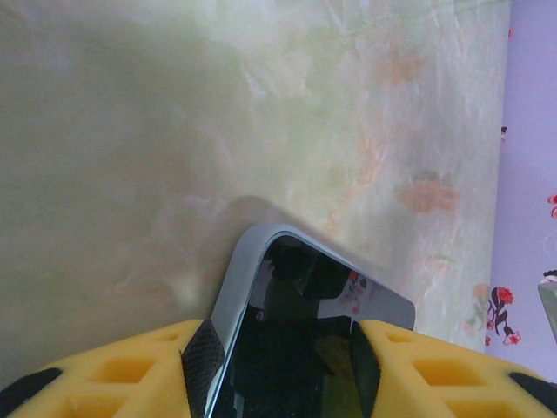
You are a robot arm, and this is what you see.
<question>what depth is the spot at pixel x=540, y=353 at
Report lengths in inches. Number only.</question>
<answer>22.7</answer>
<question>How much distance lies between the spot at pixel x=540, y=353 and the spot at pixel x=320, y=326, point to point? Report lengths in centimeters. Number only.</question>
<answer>64.8</answer>
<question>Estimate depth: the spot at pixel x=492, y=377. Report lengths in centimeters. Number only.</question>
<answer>6.1</answer>
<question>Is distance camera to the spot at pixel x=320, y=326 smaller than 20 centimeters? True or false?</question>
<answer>True.</answer>
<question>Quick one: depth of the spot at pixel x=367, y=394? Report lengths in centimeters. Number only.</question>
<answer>8.7</answer>
